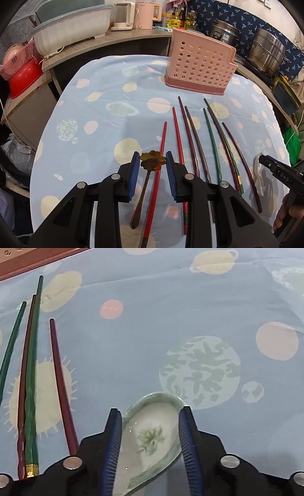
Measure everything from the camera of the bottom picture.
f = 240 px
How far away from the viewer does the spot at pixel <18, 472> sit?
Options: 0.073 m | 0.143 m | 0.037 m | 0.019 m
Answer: 0.143 m
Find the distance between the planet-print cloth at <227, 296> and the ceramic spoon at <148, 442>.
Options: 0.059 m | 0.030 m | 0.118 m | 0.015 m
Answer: 0.118 m
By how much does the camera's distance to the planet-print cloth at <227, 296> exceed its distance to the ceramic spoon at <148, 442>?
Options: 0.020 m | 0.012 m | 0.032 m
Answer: 0.032 m
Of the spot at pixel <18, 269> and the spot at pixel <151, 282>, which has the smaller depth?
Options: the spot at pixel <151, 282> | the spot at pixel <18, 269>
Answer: the spot at pixel <151, 282>
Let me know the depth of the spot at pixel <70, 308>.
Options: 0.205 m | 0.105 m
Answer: 0.205 m
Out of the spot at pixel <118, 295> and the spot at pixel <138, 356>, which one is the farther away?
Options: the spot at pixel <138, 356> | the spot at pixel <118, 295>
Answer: the spot at pixel <118, 295>
